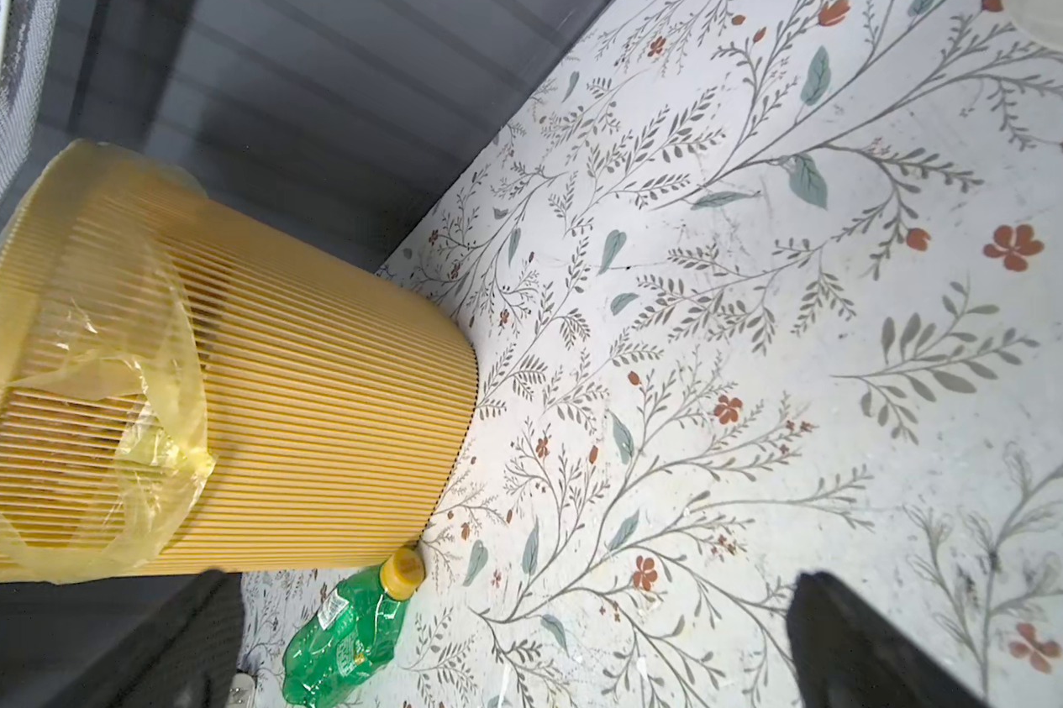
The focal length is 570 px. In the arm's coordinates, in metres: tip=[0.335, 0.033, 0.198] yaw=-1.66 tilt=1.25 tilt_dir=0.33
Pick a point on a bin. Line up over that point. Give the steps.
Bin: pixel (189, 398)
Going straight down, the gripper lands at: (927, 633)
Gap right in the image ≈ -0.267 m
Gap up in the image ≈ 0.115 m
Image right, in the arm's axes = (cos(yaw), sin(yaw)) = (cos(-1.66), sin(-1.66)) = (-0.089, -0.996)
Image up, in the arm's axes = (-sin(yaw), cos(yaw)) = (0.996, -0.089)
Move = gap right × image right + gap up × image up = -0.267 × (-0.089, -0.996) + 0.115 × (0.996, -0.089) = (0.138, 0.256) m
Goal = tip + move = (0.335, 0.033) + (0.138, 0.256) = (0.473, 0.289) m
Length of the move = √(0.138² + 0.256²) = 0.291 m
Lined up before the move (within 0.02 m)? 0.291 ≥ 0.02, so no
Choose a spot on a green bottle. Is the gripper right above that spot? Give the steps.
Green bottle: pixel (340, 646)
Going straight down, the gripper lands at: (927, 633)
Gap right in the image ≈ -0.405 m
Gap up in the image ≈ 0.009 m, after correcting for the viewing angle (in raw pixels, the point is below the landing spot)
Image right, in the arm's axes = (cos(yaw), sin(yaw)) = (cos(-1.66), sin(-1.66)) = (-0.089, -0.996)
Image up, in the arm's axes = (-sin(yaw), cos(yaw)) = (0.996, -0.089)
Move = gap right × image right + gap up × image up = -0.405 × (-0.089, -0.996) + 0.009 × (0.996, -0.089) = (0.045, 0.403) m
Goal = tip + move = (0.335, 0.033) + (0.045, 0.403) = (0.380, 0.436) m
Length of the move = √(0.045² + 0.403²) = 0.406 m
Lined up (within 0.02 m)? 0.406 ≥ 0.02, so no
